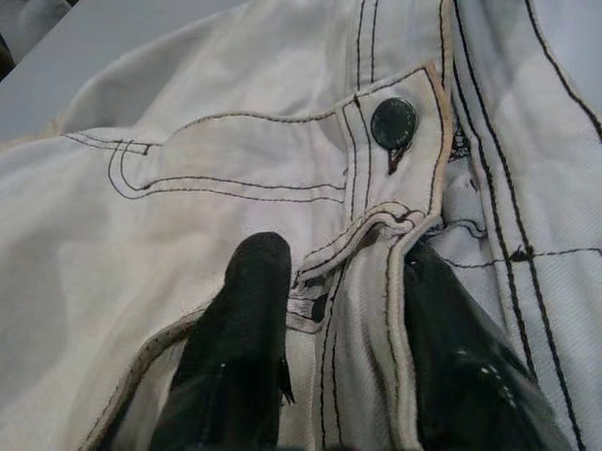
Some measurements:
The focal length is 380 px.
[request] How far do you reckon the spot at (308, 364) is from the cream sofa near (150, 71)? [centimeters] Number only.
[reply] cream sofa not found
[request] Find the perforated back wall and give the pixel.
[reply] not in the image
[request] What's the length of the vector from the spot at (41, 395) to the spot at (291, 203)? [centimeters] Number only.
[reply] 8.9
